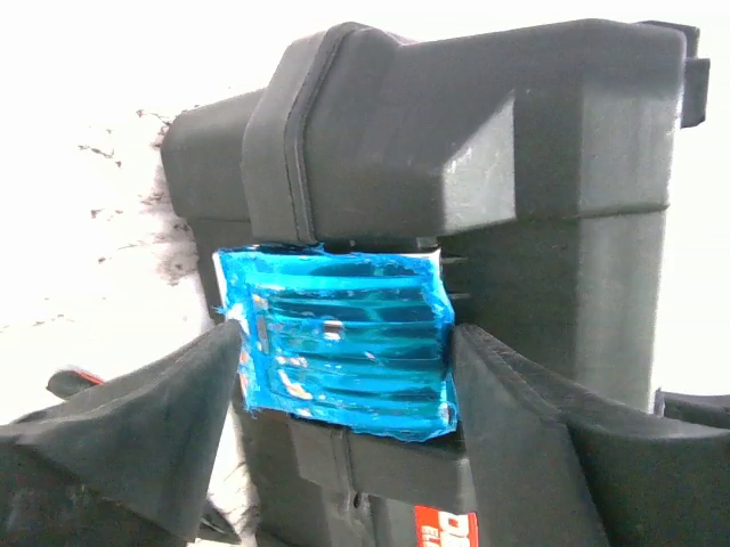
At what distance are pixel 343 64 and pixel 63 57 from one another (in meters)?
0.13

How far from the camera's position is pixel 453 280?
15.6 cm

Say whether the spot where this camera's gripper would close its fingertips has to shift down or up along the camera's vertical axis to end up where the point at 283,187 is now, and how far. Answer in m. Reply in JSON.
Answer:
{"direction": "up", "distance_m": 0.051}

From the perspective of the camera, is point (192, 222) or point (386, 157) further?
point (192, 222)

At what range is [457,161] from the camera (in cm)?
13.1

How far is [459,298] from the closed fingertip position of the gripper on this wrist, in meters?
0.04

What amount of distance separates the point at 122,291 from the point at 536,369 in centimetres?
19.5

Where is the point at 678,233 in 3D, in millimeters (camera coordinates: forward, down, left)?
(558, -58, -392)

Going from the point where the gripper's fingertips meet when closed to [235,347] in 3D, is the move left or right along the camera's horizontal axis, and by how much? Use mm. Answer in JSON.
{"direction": "left", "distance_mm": 38}

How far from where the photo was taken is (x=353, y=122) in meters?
0.15

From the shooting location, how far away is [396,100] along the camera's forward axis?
0.482ft

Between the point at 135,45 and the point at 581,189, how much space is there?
20.8 centimetres

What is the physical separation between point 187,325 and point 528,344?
0.18 metres

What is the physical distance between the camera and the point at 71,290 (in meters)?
0.20

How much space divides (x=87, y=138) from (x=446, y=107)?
0.530ft

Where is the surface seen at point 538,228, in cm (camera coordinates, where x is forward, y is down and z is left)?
(14.0, -1.6, -5.4)

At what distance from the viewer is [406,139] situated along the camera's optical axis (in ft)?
0.46

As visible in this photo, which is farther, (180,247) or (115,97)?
(180,247)

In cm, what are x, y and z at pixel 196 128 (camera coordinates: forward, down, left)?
(20.1, -6.8, 7.8)

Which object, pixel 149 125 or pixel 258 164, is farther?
pixel 149 125

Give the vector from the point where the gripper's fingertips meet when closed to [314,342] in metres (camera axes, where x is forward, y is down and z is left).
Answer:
(0.018, 0.005, 0.014)

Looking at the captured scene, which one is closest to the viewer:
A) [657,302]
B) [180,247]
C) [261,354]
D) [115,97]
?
[657,302]

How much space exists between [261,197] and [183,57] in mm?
120

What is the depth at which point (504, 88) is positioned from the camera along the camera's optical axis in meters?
0.13

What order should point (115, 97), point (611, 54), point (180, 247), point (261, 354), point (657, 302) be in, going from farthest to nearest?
point (180, 247) → point (115, 97) → point (261, 354) → point (657, 302) → point (611, 54)

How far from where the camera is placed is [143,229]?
0.728 ft

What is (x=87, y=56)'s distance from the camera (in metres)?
0.19
